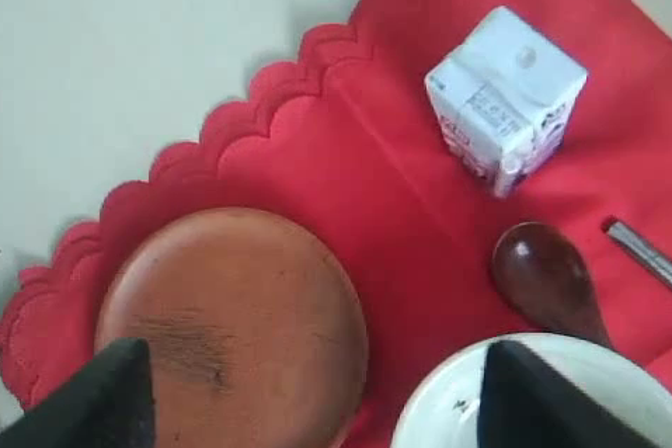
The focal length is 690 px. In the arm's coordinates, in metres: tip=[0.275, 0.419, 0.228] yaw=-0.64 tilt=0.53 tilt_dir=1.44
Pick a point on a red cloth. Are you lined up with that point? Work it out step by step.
Red cloth: pixel (334, 148)
Spot straight below the gripper: (432, 307)
Offset right in the picture ≈ -0.053 m
Offset up in the picture ≈ 0.084 m
Picture right, in the arm's axes = (cos(yaw), sin(yaw)) = (cos(-0.64), sin(-0.64)) = (0.802, -0.597)
Picture up, in the arm's axes = (-sin(yaw), cos(yaw)) = (0.597, 0.802)
Move = offset right * picture right + offset up * picture up = -0.053 * (0.802, -0.597) + 0.084 * (0.597, 0.802) = (0.008, 0.099) m
Target = tip + move = (0.275, 0.419) + (0.008, 0.099) = (0.283, 0.518) m
Length of the move = sqrt(0.008^2 + 0.099^2) = 0.099 m
Lined up (within 0.02 m)? 0.099 >= 0.02, so no
